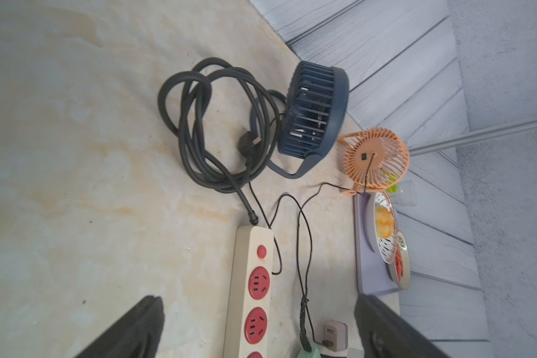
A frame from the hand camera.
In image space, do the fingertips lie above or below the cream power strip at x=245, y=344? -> above
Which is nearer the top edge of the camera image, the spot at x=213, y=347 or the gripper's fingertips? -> the gripper's fingertips
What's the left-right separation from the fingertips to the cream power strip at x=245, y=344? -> 0.9 cm left
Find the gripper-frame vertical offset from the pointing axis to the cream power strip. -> 17.1 cm down
